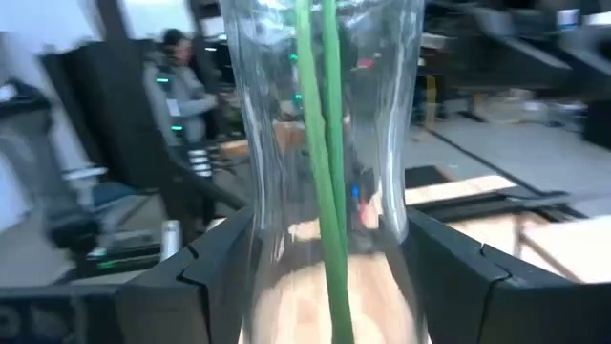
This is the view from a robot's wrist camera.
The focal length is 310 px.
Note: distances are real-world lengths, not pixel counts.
From the spot at (115, 18) to the spot at (402, 295) it is 24.1 inches.
From the spot at (94, 273) to the spot at (420, 280) it is 31.5 inches.
Along the camera's viewing axis, the spot at (402, 295) is 3.5 inches out.
